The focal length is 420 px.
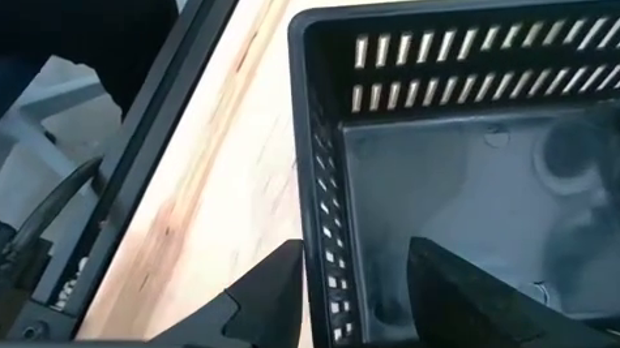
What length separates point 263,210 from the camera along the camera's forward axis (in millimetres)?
174

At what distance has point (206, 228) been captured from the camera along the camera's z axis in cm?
17.2

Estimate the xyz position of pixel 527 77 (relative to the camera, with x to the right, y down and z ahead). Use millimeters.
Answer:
(87, -39, 167)

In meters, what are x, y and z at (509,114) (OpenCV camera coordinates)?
(0.088, -0.026, 0.184)

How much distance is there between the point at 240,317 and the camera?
0.209 feet

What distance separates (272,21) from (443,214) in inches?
4.81

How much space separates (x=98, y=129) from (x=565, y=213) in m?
0.993

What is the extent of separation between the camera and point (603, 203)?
0.563 ft

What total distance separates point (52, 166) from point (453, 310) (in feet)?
3.358

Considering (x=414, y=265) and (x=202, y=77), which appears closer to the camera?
(x=414, y=265)

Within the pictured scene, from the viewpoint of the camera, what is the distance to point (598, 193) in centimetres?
17.3

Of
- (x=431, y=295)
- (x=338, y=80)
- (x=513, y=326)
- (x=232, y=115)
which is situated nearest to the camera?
(x=513, y=326)

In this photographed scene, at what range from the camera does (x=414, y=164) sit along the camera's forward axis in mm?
178

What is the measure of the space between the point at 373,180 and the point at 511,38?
73 millimetres

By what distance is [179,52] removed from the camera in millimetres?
201

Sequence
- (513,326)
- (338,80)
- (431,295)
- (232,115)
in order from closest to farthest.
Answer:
(513,326) → (431,295) → (338,80) → (232,115)

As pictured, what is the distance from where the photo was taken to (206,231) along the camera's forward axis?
0.172 metres

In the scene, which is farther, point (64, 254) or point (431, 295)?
point (64, 254)

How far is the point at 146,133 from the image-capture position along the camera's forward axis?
0.613 feet

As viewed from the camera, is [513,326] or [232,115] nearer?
[513,326]

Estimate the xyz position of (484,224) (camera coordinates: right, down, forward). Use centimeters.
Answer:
(7.2, 2.1, 17.0)

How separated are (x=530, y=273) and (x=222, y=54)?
0.543 ft
